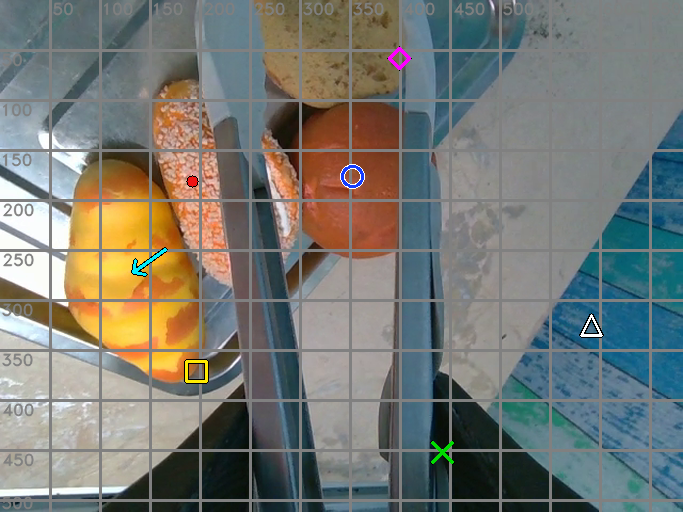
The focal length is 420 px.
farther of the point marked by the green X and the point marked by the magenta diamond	The point marked by the magenta diamond.
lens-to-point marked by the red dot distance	18.3 centimetres.
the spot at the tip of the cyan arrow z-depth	19.8 centimetres.
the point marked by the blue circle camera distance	21.5 centimetres.
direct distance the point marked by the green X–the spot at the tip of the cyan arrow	16.9 centimetres.
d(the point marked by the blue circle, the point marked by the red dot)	7.8 centimetres.
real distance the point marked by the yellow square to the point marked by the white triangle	45.2 centimetres.
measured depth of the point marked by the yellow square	27.6 centimetres.
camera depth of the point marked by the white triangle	49.6 centimetres.
